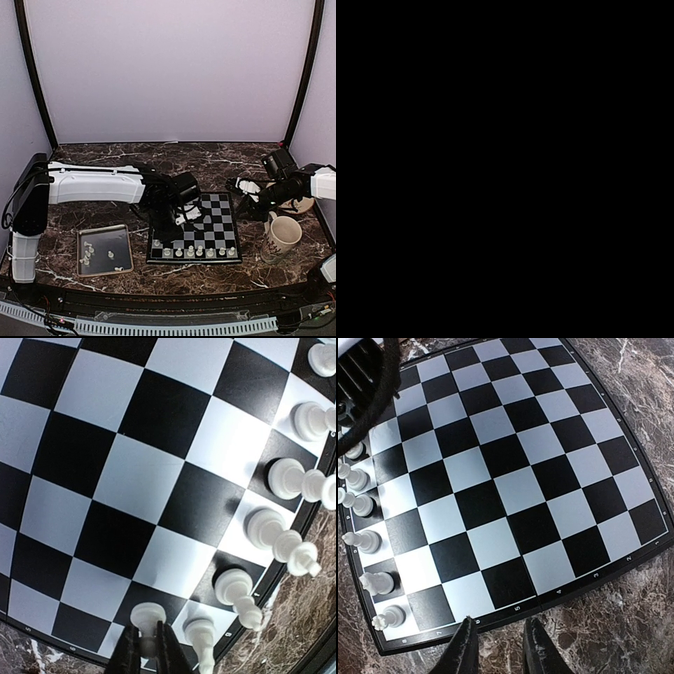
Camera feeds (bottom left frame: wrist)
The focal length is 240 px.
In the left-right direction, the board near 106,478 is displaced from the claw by 1.8 centimeters to the left.
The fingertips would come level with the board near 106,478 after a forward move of 3.8 centimeters.
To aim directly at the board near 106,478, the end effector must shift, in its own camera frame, up.
